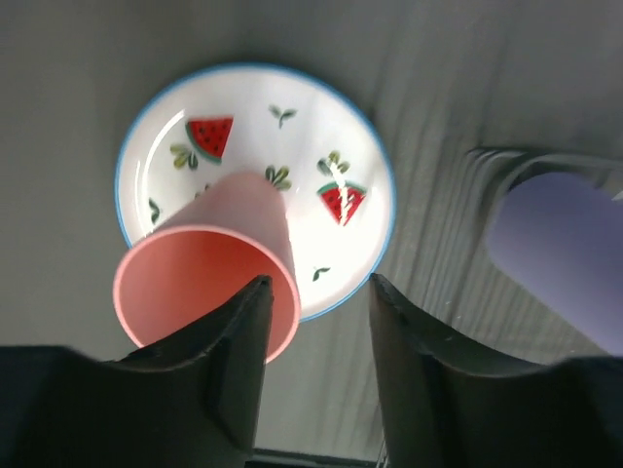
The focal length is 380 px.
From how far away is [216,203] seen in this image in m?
0.20

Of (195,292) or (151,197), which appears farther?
(151,197)

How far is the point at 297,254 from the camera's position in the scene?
313mm

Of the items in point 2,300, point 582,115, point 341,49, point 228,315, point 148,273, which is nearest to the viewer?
point 228,315

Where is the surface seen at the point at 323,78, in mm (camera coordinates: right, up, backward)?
(5, 108, -264)

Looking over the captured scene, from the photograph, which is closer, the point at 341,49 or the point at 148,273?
the point at 148,273

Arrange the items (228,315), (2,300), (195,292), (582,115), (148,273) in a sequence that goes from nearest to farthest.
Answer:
(228,315) < (148,273) < (195,292) < (582,115) < (2,300)

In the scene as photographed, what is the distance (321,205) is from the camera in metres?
0.30

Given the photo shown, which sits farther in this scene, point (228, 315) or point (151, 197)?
point (151, 197)

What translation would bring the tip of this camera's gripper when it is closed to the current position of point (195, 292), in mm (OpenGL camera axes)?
(-72, -14, -73)

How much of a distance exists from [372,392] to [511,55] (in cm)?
32.4

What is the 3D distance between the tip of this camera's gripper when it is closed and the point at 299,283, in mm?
176

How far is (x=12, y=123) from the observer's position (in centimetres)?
27.2

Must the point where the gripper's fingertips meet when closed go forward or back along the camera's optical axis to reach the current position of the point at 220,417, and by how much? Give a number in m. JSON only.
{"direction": "back", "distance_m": 0.070}

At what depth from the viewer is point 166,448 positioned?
2.36 inches

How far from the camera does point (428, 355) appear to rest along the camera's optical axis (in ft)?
0.24

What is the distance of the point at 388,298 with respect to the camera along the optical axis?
0.11 m

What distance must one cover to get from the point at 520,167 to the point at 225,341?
28.6cm

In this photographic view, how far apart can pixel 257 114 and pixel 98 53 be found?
11.4cm

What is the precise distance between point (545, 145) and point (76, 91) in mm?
346

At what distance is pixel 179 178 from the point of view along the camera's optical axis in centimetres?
28.4

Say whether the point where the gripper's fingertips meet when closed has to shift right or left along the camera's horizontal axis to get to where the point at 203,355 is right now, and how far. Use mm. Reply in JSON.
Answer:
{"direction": "left", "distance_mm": 23}

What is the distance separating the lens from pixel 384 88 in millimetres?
267

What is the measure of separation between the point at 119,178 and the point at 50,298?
0.15m

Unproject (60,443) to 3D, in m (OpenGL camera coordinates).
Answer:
(-0.025, -0.021, -0.037)

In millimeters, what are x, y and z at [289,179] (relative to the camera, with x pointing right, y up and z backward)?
(-20, 41, -287)

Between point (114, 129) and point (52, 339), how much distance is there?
21.8cm
